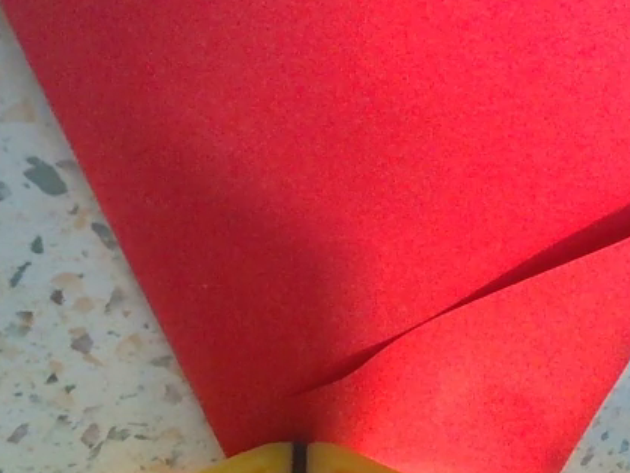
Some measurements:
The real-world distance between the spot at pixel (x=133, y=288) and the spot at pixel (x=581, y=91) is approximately 69 mm.
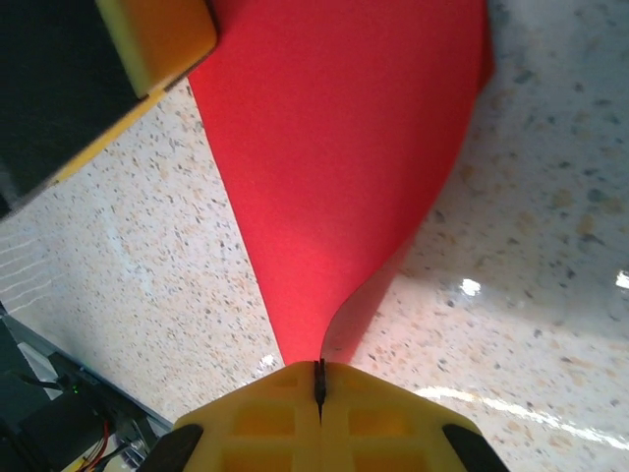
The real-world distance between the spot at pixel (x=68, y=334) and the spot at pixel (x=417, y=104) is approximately 429 mm.
